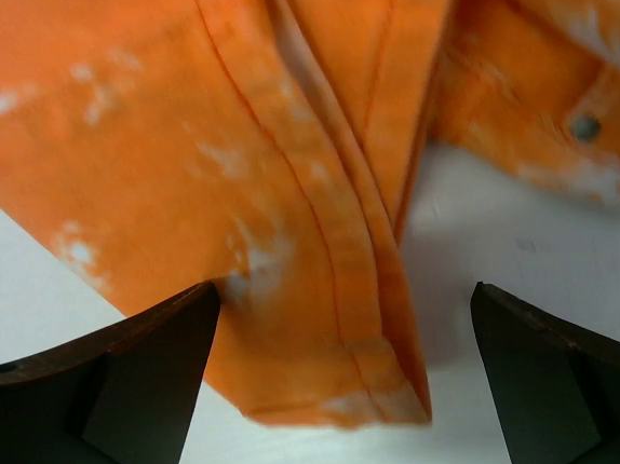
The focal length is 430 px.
The lateral move that lines the hand up with the cloth at pixel (x=224, y=130) is 37 mm left.
The depth of the cloth at pixel (x=224, y=130) is 131 mm.
